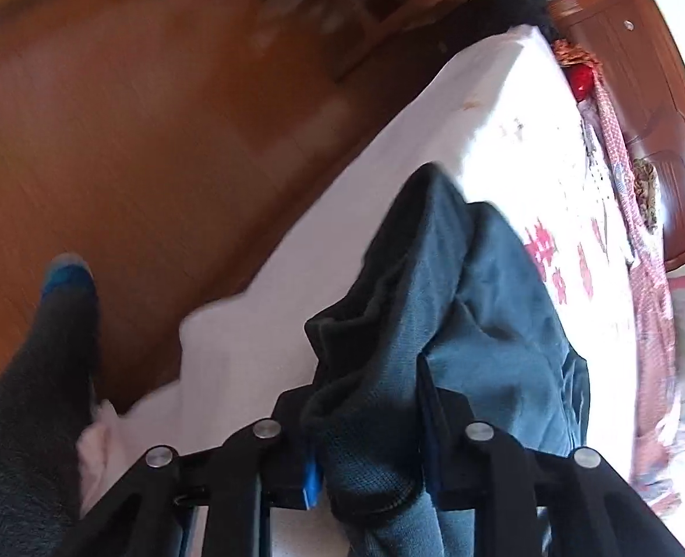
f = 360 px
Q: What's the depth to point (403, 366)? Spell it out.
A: ten centimetres
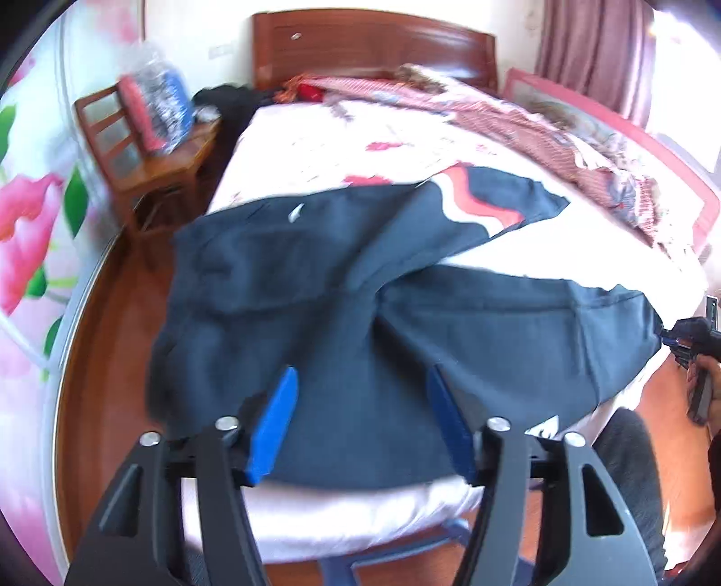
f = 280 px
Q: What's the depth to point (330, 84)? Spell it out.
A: one hundred three centimetres
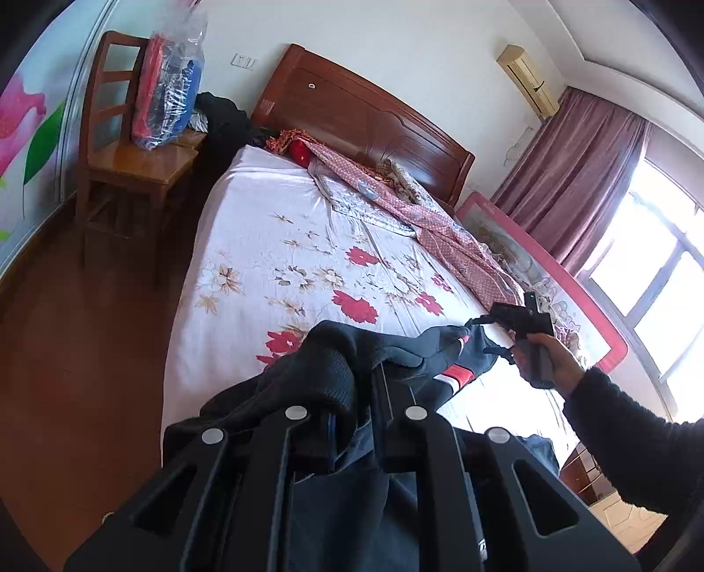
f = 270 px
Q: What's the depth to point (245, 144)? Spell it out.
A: one hundred seven centimetres
